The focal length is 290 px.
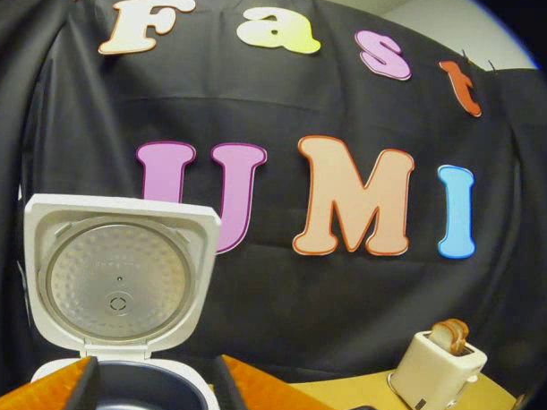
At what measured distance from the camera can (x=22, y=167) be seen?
0.46 m

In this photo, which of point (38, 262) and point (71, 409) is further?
point (38, 262)

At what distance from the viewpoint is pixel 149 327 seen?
34.1 cm

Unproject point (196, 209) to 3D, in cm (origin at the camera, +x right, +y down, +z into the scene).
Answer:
(-9.0, 0.5, 33.0)

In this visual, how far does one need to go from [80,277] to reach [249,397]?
287mm

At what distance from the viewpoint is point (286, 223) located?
63.7 centimetres

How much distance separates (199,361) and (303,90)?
0.80 m

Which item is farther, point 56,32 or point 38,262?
point 56,32

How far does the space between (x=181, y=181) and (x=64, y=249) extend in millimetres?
384

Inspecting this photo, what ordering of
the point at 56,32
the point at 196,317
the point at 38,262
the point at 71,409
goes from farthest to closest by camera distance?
1. the point at 56,32
2. the point at 196,317
3. the point at 38,262
4. the point at 71,409

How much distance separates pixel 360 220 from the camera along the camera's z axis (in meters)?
0.65

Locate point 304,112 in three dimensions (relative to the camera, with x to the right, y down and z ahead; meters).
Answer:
(0.090, -0.246, 0.658)

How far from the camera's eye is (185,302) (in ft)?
1.15

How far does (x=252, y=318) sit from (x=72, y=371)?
1.925 feet

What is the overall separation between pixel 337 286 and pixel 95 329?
1.764 feet

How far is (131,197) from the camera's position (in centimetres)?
60.0

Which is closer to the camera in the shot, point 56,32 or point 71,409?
point 71,409

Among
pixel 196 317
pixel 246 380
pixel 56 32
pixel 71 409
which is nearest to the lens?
pixel 71 409

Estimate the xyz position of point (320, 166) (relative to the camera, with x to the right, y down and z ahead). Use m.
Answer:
(0.110, -0.095, 0.632)

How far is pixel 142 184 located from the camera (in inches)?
24.02

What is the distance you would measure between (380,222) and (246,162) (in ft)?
1.17

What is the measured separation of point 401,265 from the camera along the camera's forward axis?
68.6 cm

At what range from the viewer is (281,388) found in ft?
0.33
